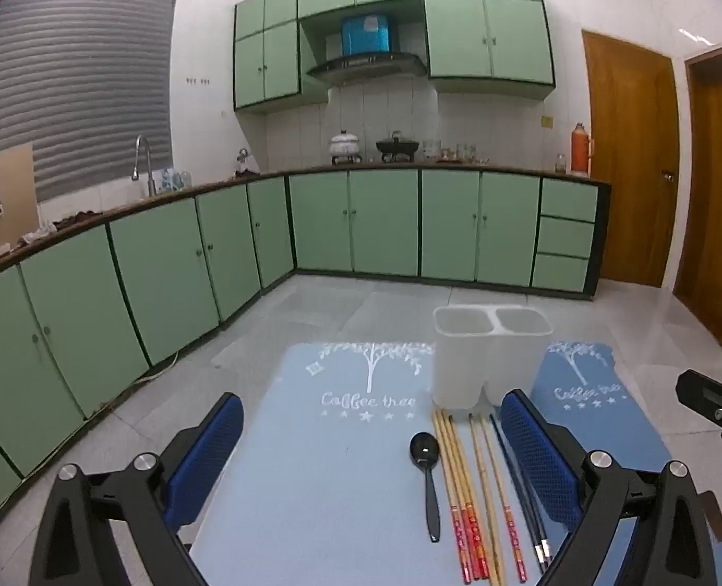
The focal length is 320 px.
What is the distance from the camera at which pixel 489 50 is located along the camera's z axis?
1400 mm

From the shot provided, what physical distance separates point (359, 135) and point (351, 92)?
0.390 m

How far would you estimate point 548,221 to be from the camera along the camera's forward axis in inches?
64.11

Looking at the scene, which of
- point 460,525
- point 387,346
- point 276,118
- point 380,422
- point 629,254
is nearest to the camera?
point 460,525

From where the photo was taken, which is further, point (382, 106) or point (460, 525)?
point (382, 106)

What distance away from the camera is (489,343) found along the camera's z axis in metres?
0.347

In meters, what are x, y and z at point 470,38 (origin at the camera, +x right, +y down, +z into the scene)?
(0.646, -1.555, 1.400)

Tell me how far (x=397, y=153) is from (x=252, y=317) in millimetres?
1424

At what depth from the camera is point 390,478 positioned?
0.307m

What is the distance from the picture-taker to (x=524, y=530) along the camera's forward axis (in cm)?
22.0

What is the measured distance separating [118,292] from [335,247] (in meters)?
1.464

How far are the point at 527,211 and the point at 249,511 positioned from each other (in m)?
1.909

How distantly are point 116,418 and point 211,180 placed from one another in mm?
1756

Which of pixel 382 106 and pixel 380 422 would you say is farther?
pixel 382 106

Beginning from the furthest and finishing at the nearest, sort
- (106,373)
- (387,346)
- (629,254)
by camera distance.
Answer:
(629,254) → (106,373) → (387,346)

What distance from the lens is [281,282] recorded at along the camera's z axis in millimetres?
2271

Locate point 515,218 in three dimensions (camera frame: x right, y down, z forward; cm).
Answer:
(91.0, -44.8, 170.0)

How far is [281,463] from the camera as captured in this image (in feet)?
1.082

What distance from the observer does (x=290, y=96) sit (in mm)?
1975

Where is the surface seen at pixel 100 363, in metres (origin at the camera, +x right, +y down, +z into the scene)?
(-1.073, 0.277, 0.968)

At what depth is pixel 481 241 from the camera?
6.028ft

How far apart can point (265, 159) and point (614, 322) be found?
2992 mm
